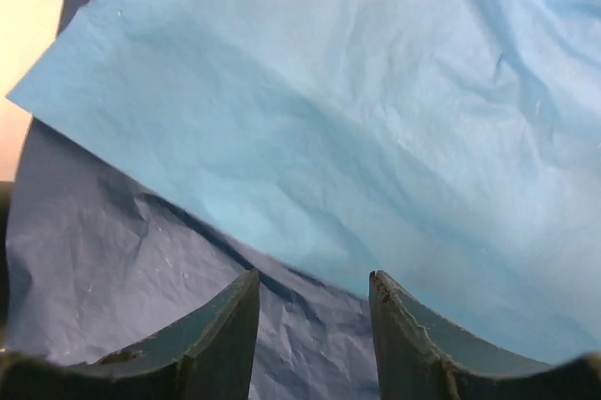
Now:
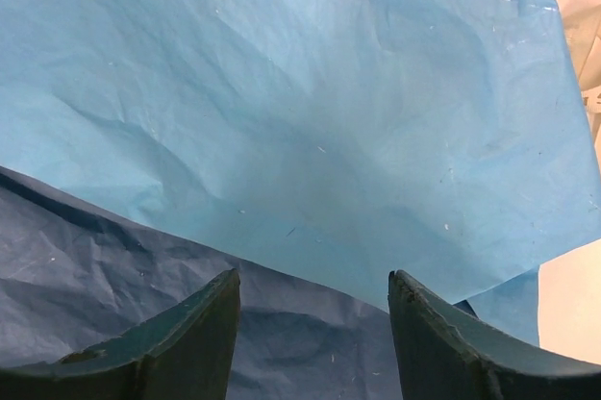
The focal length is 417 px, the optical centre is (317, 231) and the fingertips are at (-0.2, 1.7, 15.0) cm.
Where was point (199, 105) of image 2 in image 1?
[382, 205]
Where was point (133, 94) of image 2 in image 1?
[332, 191]
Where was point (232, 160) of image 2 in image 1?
[405, 248]
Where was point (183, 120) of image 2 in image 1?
[367, 213]
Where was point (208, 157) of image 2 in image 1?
[384, 242]
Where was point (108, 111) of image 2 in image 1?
[313, 201]
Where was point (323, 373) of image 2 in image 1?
out of view
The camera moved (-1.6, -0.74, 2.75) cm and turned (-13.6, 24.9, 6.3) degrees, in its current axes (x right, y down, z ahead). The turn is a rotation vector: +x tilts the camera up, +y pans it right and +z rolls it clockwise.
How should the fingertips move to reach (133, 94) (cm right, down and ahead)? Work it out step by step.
In image 1: (332, 191)
Lens distortion: too large to triangulate
Depth ≈ 15.2 cm
Right of the camera = (x − centre x) × depth ÷ focal length = (133 − 317) × 15.2 ÷ 417 = -6.7 cm
Down from the camera = (y − centre y) × depth ÷ focal length = (94 − 231) × 15.2 ÷ 417 = -5.0 cm
From the fingertips = (right, down, depth) − fingertips = (-6.7, -5.0, 15.2) − (-0.2, 1.7, 15.0) = (-6.5, -6.7, 0.2) cm
If I closed now, would that point be between the fingertips? no
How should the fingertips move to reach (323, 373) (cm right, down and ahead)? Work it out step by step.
In image 1: out of view, so can't triangulate
Depth ≈ 23.0 cm
Right of the camera = (x − centre x) × depth ÷ focal length = (323 − 317) × 23.0 ÷ 417 = 0.3 cm
Down from the camera = (y − centre y) × depth ÷ focal length = (373 − 231) × 23.0 ÷ 417 = 7.8 cm
From the fingertips = (right, down, depth) − fingertips = (0.3, 7.8, 23.0) − (-0.2, 1.7, 15.0) = (0.5, 6.1, 8.0) cm
If I closed now, would that point be between the fingertips? no
